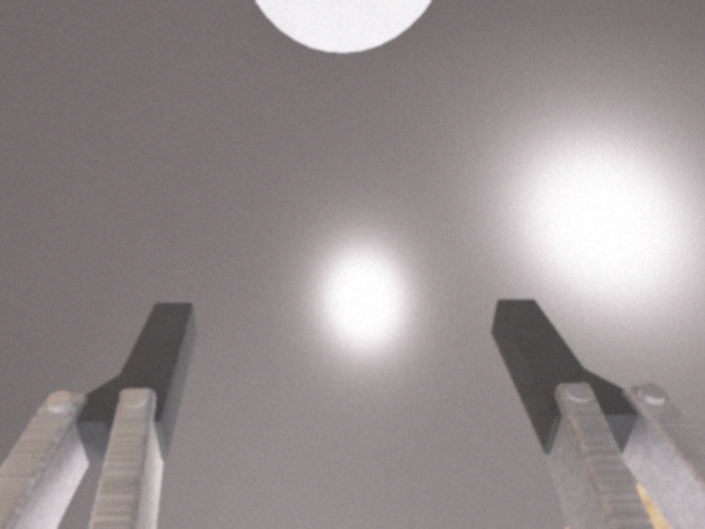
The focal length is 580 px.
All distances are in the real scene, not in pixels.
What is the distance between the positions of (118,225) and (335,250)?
0.133 m

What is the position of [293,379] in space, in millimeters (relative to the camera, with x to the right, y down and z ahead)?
(-43, 82, 410)

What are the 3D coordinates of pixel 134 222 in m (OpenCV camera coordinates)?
(-0.132, -0.025, 0.341)

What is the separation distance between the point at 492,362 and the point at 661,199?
0.146m

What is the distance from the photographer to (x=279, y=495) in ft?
1.564

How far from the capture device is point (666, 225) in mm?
356

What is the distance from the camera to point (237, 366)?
1.320 ft

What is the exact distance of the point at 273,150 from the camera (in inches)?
12.65

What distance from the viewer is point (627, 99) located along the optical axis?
0.315 meters

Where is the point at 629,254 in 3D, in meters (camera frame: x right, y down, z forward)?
(0.168, -0.006, 0.366)

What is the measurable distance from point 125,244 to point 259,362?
0.122 meters

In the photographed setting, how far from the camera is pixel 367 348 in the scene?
1.305ft

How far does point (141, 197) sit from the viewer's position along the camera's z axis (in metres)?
0.333

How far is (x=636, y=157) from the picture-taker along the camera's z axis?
33.3 cm

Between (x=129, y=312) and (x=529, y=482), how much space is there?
337mm

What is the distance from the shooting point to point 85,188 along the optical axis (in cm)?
32.8

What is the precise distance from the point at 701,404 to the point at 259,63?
0.387 metres
